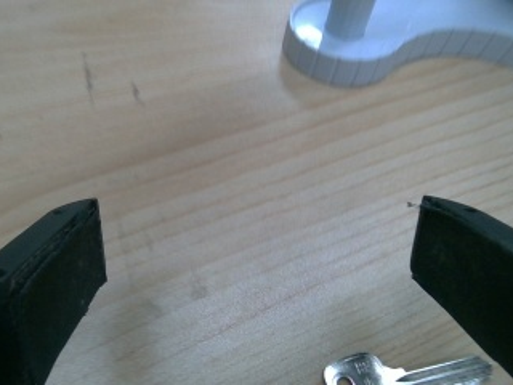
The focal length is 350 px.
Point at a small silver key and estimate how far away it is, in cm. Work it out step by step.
Location: (359, 369)
Endpoints: (326, 368), (491, 368)
Span in the image = 491 - 326 = 165 px
Physical span: about 4.9 cm
Depth = focal length * physical span / span in the image = 350 * 4.9 / 165 = 10.4 cm
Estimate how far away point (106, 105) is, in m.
0.160
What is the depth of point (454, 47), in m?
0.178
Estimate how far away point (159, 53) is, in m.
0.180
